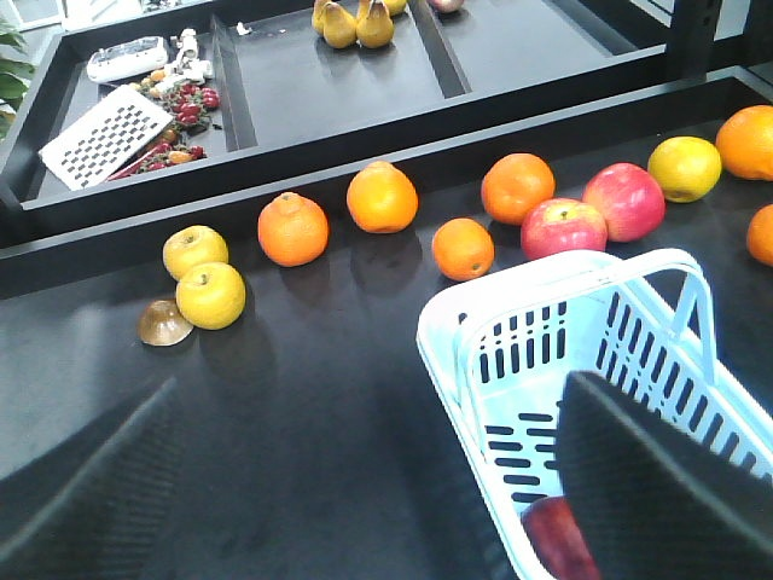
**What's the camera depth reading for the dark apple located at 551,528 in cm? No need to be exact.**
45 centimeters

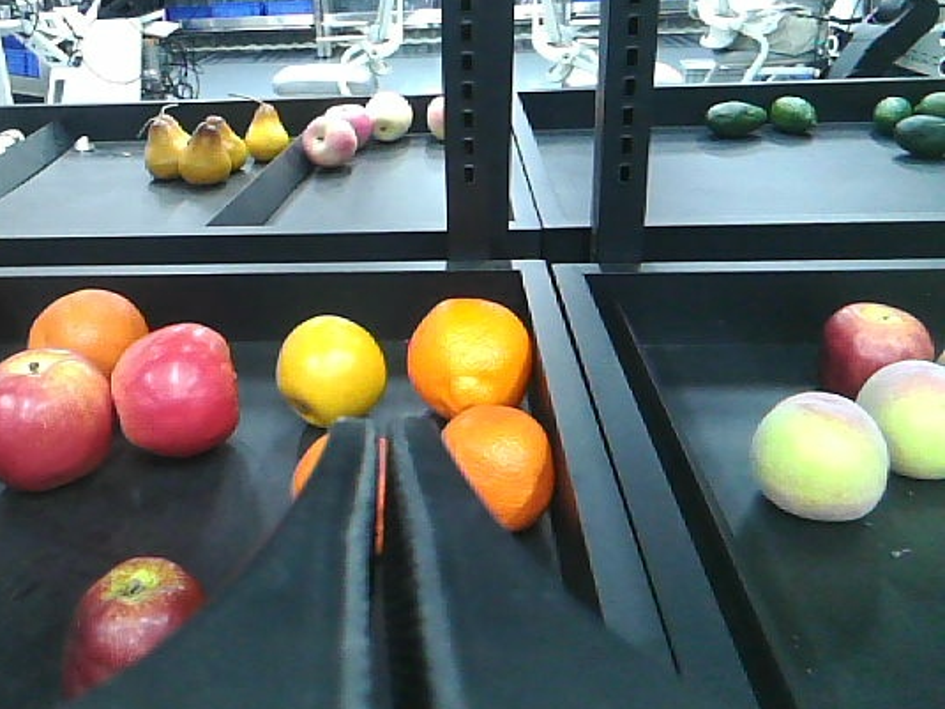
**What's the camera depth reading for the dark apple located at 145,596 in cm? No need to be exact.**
40 centimeters

